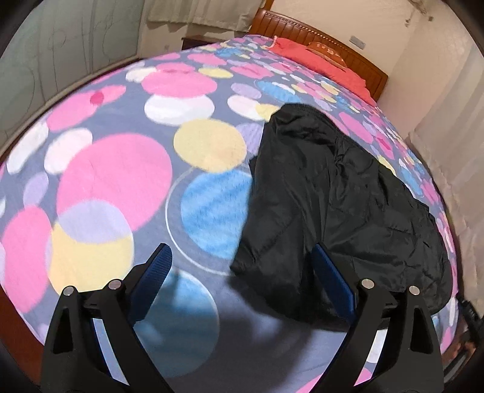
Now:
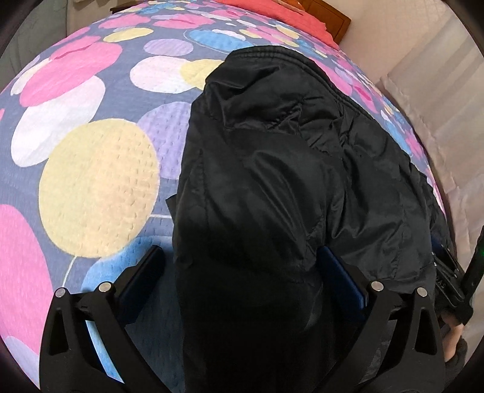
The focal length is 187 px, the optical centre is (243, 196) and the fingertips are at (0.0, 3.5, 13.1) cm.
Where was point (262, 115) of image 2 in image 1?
[292, 134]
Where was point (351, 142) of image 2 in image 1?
[344, 161]
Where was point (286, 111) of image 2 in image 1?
[304, 135]
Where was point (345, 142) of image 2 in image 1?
[340, 160]
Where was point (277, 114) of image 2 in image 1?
[299, 135]
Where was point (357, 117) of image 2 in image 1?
[352, 148]
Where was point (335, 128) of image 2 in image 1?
[330, 150]
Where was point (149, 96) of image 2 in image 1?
[240, 117]
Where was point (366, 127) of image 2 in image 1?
[357, 154]
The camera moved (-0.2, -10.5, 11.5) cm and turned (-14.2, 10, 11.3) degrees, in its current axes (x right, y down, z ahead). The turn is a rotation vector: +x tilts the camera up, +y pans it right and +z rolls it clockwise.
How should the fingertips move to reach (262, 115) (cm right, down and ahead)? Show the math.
In image 1: (292, 134)
Lens distortion: too large to triangulate
Depth ≈ 13.7 cm
Right of the camera ≈ 1.5 cm
Down from the camera ≈ -6.3 cm
Offset = (right, down, depth) − fingertips = (1.5, -6.3, 13.7) − (0.0, 3.5, 13.1) = (1.5, -9.8, 0.6) cm
Between the fingers? no
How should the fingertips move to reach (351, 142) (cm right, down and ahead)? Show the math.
In image 1: (344, 161)
Lens distortion: too large to triangulate
Depth ≈ 15.4 cm
Right of the camera ≈ 10.5 cm
Down from the camera ≈ -5.2 cm
Offset = (right, down, depth) − fingertips = (10.5, -5.2, 15.4) − (0.0, 3.5, 13.1) = (10.5, -8.7, 2.3) cm
Between the fingers? no
